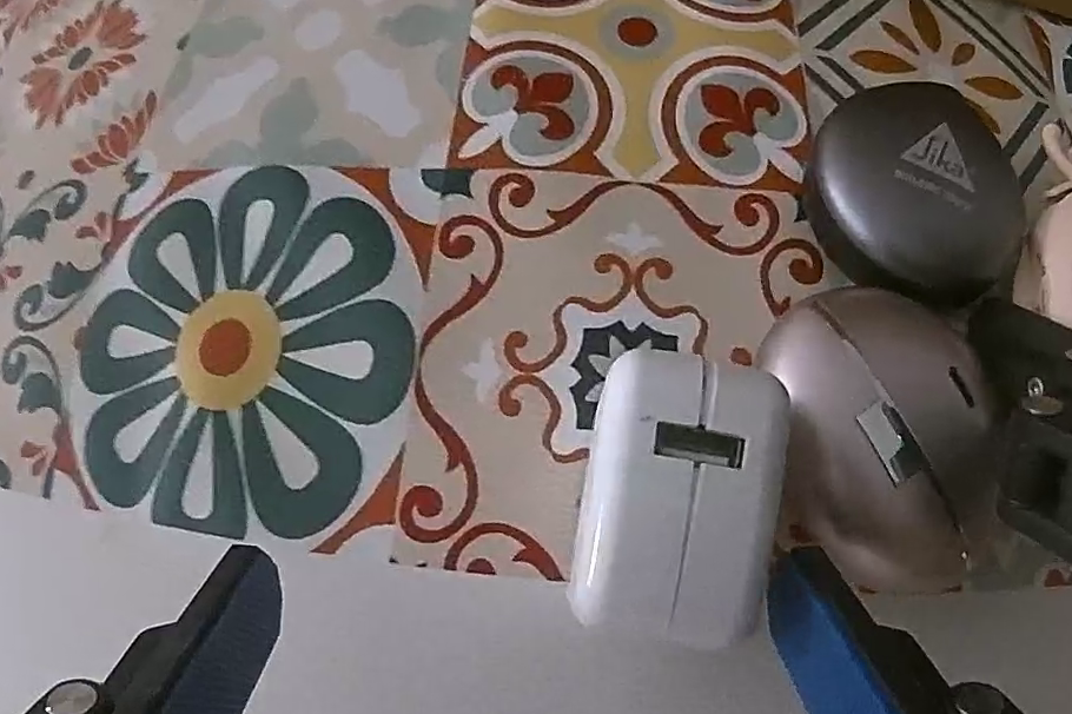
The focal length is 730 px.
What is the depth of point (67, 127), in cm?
18.4
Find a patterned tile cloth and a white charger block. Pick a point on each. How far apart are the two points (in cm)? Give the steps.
Patterned tile cloth: pixel (258, 180), depth ~ 17.1 cm
White charger block: pixel (683, 478), depth ~ 9.9 cm
Difference in the image plane ~ 10.9 cm
Depth difference = 17.1 - 9.9 = 7.2 cm
Total distance = sqrt(difference in the image plane**2 + depth difference**2) = sqrt(10.9**2 + 7.2**2) = 13.1 cm
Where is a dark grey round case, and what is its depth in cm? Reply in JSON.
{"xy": [913, 197], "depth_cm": 13.0}
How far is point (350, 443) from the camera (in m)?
0.148
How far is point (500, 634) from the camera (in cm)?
13.5
